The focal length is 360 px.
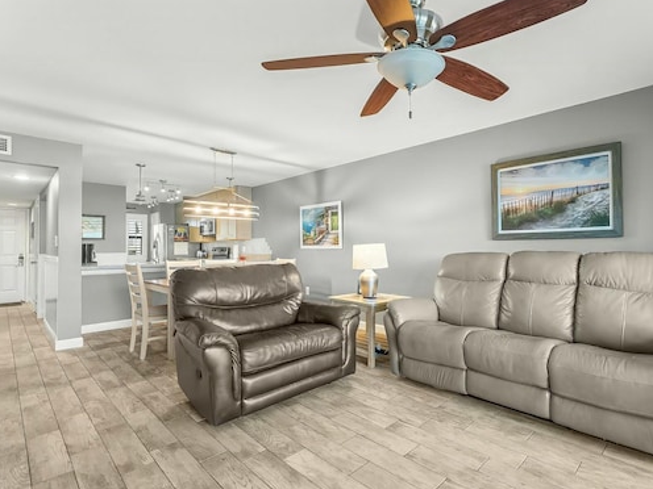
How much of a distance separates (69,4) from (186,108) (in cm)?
136

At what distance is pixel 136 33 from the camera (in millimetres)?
2235

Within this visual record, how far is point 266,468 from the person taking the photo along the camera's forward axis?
1908 mm

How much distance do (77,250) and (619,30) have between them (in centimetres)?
541

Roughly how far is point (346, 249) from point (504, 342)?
317cm

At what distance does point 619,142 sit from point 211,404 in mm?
3642

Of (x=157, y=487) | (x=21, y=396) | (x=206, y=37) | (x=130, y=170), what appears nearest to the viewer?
(x=157, y=487)

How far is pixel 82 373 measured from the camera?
11.6ft

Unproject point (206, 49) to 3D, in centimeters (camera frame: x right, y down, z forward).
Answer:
(-74, -122, 238)

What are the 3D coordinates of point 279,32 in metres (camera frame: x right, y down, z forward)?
(-0.26, -1.23, 2.15)

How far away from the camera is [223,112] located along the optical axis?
3.43 m

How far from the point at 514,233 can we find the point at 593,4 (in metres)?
2.06

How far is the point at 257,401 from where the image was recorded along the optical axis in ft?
8.12

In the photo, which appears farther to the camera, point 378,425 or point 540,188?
point 540,188

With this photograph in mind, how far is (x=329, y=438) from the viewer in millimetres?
2174

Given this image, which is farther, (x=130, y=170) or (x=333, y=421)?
(x=130, y=170)

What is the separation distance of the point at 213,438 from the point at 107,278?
4021 mm

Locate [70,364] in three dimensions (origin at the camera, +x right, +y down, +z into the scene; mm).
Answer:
(-2465, 1179, 3818)

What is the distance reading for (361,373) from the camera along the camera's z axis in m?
3.26

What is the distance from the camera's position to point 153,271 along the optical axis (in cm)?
533

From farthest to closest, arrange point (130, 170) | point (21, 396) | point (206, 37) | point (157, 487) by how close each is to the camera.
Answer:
point (130, 170), point (21, 396), point (206, 37), point (157, 487)

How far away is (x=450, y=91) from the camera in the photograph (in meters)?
2.83

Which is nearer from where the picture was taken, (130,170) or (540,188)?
(540,188)
